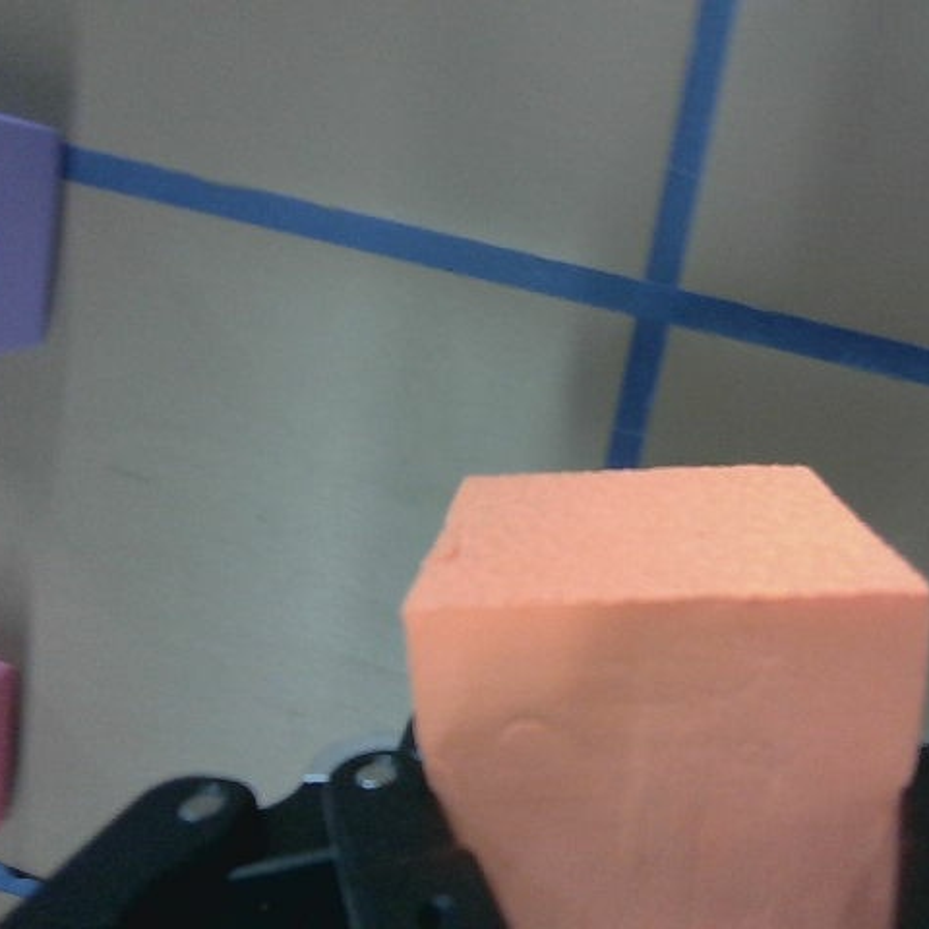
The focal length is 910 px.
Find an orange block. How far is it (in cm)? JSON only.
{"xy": [670, 659], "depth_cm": 10.9}
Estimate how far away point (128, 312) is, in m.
0.253
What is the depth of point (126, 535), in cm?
26.7
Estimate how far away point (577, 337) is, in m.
0.249
